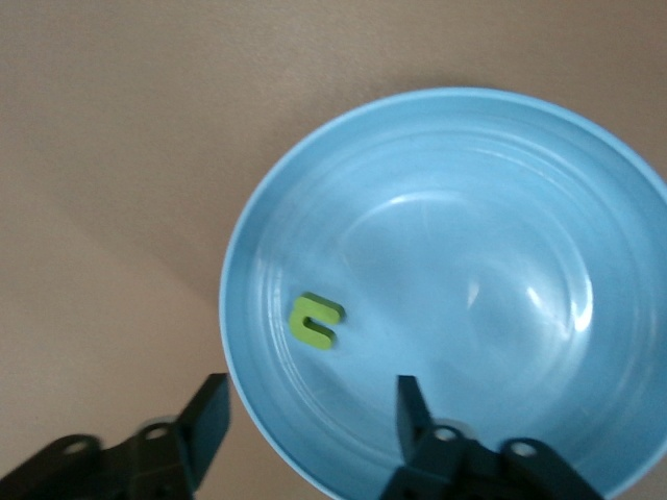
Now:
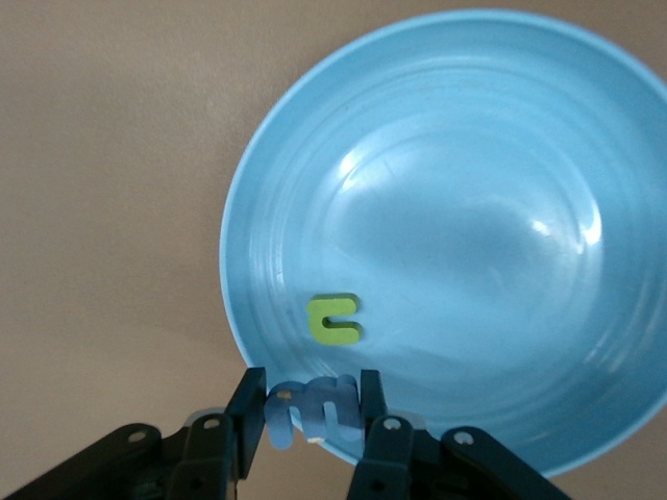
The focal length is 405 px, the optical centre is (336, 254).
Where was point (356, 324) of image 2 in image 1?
[333, 334]
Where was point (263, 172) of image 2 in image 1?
[308, 165]
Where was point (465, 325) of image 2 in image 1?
[427, 376]
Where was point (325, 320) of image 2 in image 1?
[307, 319]
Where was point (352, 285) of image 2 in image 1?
[344, 298]
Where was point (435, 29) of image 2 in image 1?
[525, 110]
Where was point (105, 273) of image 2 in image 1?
[123, 185]
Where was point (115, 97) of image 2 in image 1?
[199, 26]
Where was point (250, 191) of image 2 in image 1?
[290, 177]
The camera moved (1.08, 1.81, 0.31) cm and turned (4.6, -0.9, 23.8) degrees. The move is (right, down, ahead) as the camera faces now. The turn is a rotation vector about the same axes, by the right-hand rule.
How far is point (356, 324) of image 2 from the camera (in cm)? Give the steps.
Same point in image 1: (333, 334)
Lens distortion: small
Without the rotation = (333, 334) rotated by (-4.6, 0.9, -23.8) degrees = (379, 360)
Parallax in y = 360 - 324 = 36 px
Pixels from centre = 360 - 254 = 106 px
Depth = (focal length * move down - pixels from centre * move ahead) / parallax = (405 * 1.81 - 106 * 0.31) / 36 = (733.05 - 32.86) / 36 = 700.19 / 36 = 19.4 cm
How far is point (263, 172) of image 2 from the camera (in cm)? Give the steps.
Same point in image 1: (308, 165)
Lens distortion: small
Without the rotation = (308, 165) rotated by (-4.6, 0.9, -23.8) degrees = (288, 215)
Parallax in y = 215 - 172 = 43 px
Pixels from centre = 215 - 254 = -39 px
Depth = (focal length * move down - pixels from centre * move ahead) / parallax = (405 * 1.81 - (-39) * 0.31) / 43 = (733.05 - (-12.09)) / 43 = 745.14 / 43 = 17.3 cm
